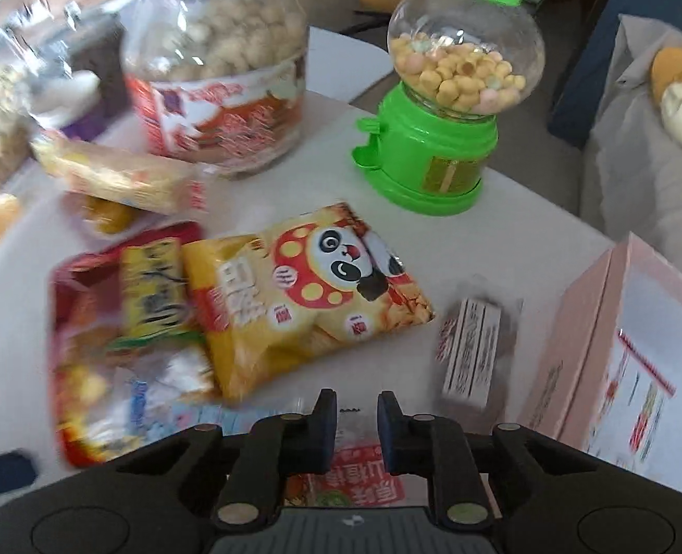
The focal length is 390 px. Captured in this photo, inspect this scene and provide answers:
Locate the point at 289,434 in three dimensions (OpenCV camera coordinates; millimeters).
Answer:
(-13, 38, 88)

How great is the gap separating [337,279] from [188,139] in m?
0.130

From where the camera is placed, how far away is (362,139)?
28.3 centimetres

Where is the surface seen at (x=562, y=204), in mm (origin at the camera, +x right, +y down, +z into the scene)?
(690, -241, 1065)

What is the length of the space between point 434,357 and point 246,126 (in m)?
0.172

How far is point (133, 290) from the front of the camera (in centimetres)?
18.5

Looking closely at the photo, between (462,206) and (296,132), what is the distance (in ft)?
0.411

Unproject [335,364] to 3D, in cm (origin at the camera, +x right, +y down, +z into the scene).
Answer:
(-0.3, 4.3, 19.2)

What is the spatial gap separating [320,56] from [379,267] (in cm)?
53.4

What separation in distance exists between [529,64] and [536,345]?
162 millimetres

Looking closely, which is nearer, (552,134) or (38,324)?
(38,324)

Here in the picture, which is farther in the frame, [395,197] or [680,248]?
[680,248]

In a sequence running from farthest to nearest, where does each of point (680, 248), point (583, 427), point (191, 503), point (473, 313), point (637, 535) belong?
point (680, 248)
point (473, 313)
point (583, 427)
point (191, 503)
point (637, 535)

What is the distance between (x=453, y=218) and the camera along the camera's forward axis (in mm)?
251

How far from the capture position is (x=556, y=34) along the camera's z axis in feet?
6.344

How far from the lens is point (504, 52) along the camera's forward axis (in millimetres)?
168

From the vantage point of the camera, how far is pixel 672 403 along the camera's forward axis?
7.23 inches

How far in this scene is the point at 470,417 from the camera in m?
0.182

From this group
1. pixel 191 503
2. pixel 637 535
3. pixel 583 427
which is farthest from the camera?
pixel 583 427

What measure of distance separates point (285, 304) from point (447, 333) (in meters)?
0.089

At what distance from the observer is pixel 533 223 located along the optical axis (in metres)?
0.257

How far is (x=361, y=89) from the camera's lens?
1.744 ft

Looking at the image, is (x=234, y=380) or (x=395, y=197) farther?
(x=395, y=197)
